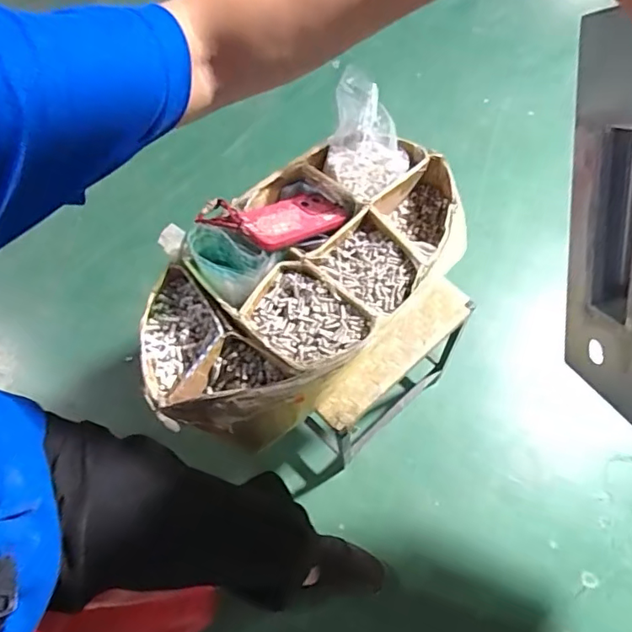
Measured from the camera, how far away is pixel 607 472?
103.4cm

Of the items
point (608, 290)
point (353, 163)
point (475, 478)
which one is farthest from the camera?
point (475, 478)

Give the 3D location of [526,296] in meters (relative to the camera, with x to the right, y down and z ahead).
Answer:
(0.493, -0.046, 1.215)

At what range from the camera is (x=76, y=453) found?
525mm

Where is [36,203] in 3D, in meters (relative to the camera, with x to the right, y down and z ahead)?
(-0.172, -0.069, 0.319)

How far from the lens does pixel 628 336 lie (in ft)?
1.36

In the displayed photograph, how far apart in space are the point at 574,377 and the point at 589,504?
10.33 inches

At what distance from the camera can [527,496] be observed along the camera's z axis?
1.02m

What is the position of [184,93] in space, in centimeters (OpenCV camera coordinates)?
(-8.2, -14.0, 32.6)

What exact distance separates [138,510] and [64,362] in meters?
0.76

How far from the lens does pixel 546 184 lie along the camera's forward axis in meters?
1.32

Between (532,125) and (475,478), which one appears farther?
(532,125)

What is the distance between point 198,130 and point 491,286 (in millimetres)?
833

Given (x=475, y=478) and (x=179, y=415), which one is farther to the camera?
(x=475, y=478)

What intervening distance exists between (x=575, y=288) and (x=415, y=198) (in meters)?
0.40

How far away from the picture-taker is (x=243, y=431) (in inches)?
28.15

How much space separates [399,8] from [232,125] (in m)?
1.10

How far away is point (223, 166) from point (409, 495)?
2.981ft

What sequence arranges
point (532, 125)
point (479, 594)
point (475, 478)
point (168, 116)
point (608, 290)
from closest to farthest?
point (168, 116) < point (608, 290) < point (479, 594) < point (475, 478) < point (532, 125)

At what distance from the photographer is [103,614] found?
66.7 centimetres

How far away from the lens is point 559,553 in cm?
97.1

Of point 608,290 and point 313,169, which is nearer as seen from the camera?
point 608,290

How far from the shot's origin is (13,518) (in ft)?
1.31
